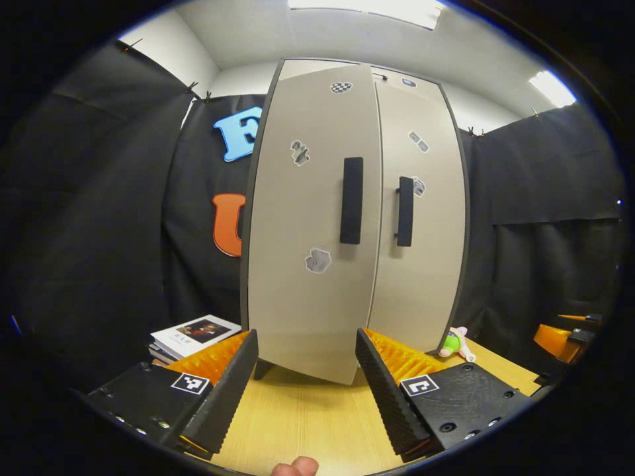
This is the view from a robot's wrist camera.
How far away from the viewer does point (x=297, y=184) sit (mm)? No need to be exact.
360
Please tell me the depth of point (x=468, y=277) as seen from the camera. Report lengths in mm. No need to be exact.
884
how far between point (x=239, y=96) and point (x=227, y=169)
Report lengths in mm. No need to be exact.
550
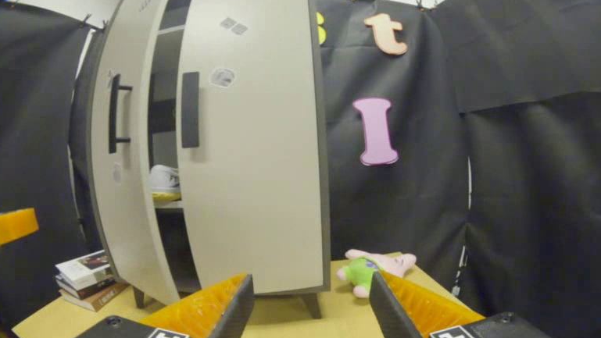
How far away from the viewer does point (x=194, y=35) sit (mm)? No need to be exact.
380
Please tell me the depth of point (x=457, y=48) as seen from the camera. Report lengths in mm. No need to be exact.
863
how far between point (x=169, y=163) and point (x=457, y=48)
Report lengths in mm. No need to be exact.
1310
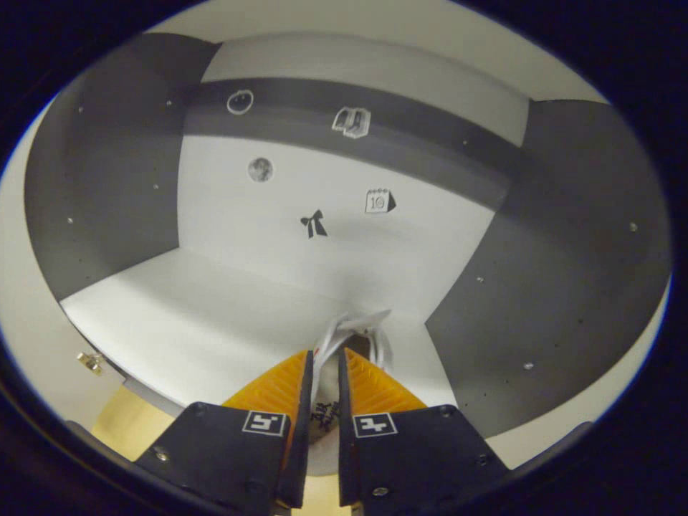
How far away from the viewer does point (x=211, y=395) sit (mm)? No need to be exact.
140
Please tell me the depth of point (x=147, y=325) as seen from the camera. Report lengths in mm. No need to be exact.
176
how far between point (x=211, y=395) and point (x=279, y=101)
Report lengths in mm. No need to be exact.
395
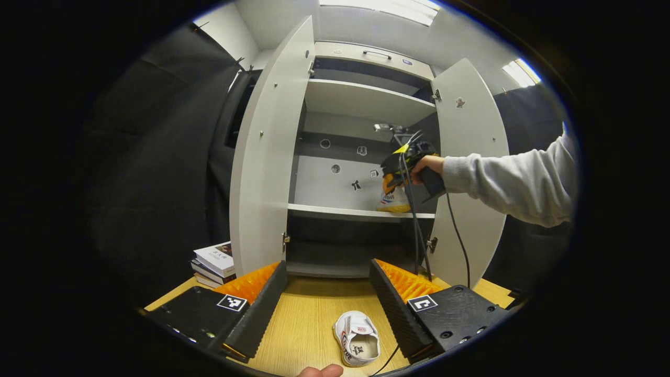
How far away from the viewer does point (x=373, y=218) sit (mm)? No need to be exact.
674
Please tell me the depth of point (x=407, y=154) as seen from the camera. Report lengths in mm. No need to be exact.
327
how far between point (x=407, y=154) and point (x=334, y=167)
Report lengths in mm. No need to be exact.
412
